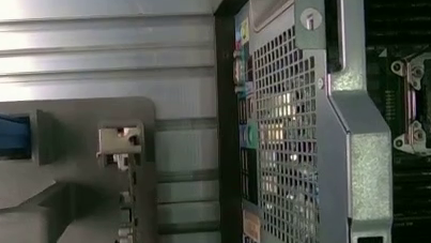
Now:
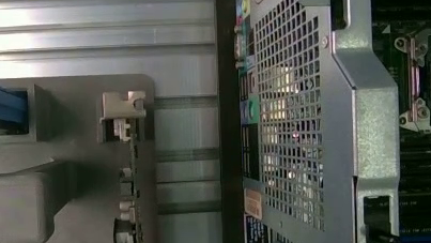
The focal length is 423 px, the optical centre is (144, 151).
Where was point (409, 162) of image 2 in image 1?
[405, 183]
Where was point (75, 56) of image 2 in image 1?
[76, 78]
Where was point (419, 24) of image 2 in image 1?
[415, 48]
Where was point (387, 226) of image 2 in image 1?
out of view
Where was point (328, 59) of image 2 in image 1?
[324, 100]
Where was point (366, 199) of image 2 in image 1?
[360, 240]
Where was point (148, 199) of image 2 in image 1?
[147, 221]
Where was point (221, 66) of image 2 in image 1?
[221, 90]
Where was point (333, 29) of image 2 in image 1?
[328, 71]
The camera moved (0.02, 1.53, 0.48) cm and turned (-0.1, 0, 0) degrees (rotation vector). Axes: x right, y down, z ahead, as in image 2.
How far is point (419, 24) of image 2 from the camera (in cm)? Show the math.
In image 1: (415, 48)
Lens distortion: too large to triangulate
Depth by eye ≈ 30.0 cm
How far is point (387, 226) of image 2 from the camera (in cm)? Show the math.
In image 1: out of view, so can't triangulate
Depth by eye ≈ 15.2 cm
